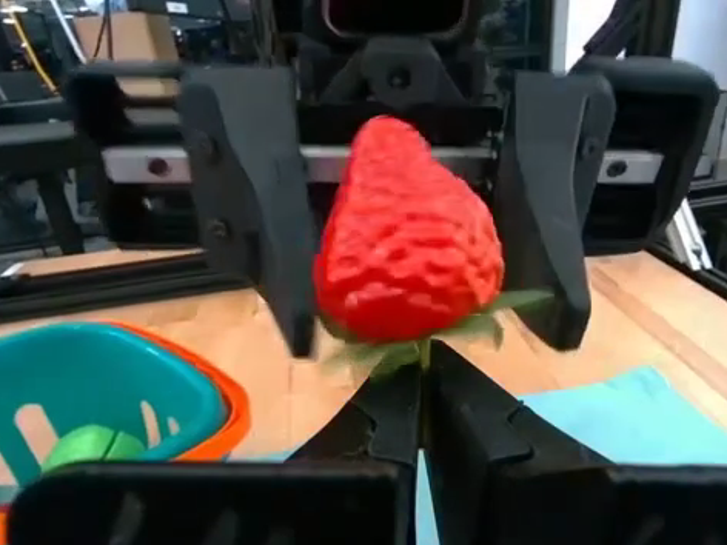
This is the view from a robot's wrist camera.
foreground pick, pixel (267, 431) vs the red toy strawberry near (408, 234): the red toy strawberry near (408, 234)
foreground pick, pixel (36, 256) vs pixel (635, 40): pixel (635, 40)
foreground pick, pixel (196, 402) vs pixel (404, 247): pixel (404, 247)
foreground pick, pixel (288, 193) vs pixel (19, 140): pixel (288, 193)
